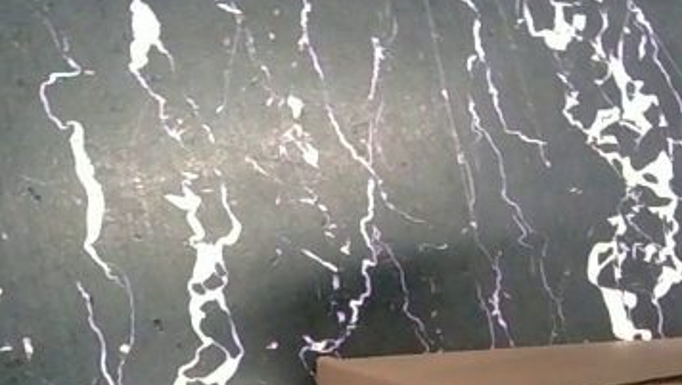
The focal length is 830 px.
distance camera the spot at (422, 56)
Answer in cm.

38.0

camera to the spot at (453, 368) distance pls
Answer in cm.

29.8

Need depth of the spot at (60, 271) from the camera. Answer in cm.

32.2

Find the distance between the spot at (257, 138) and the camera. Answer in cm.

35.3

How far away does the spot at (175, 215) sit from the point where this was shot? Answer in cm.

33.8

